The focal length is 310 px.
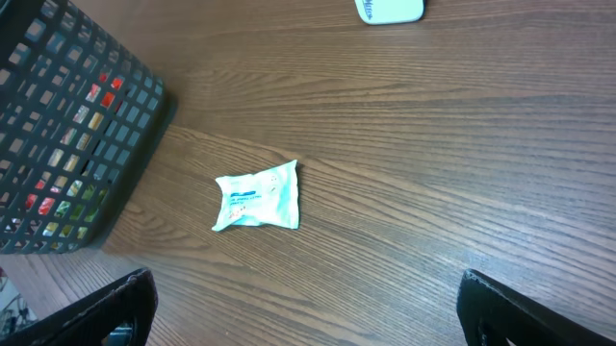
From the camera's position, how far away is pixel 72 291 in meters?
0.562

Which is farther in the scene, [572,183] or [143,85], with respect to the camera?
[143,85]

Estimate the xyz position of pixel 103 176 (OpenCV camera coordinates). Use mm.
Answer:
(-341, 8, 524)

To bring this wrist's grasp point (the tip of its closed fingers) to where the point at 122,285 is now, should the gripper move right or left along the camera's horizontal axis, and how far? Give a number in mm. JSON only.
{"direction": "left", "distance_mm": 46}

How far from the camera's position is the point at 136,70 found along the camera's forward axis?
0.514 meters

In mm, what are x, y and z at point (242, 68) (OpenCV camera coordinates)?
(-112, -183, 552)

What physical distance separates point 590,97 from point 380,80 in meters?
0.211

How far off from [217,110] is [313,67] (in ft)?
0.617

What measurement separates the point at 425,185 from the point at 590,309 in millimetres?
160

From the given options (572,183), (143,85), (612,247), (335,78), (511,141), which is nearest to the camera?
(612,247)

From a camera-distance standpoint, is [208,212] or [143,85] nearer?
[208,212]

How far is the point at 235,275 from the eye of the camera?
1.334ft

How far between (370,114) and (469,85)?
4.53 inches

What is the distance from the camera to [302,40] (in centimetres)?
50.4

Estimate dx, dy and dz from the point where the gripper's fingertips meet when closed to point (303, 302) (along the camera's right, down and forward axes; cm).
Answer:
(-0.1, 11.3, 25.6)

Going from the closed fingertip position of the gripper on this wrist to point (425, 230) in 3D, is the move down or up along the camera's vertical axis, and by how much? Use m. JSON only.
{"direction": "down", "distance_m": 0.025}

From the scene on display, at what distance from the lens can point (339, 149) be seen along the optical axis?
0.399 meters

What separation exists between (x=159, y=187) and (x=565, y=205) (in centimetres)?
55.7

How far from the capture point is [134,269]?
504 millimetres

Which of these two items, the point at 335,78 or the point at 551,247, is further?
the point at 335,78

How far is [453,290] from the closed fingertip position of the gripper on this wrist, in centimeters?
24.8

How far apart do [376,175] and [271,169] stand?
0.146m

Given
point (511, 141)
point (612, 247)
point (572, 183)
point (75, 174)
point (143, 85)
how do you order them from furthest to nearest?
point (143, 85) → point (75, 174) → point (511, 141) → point (572, 183) → point (612, 247)

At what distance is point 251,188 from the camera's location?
434 mm

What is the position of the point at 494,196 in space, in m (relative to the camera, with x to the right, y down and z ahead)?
(0.182, 0.024, 0.298)

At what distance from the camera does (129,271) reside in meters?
0.507

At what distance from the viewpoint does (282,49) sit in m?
0.519
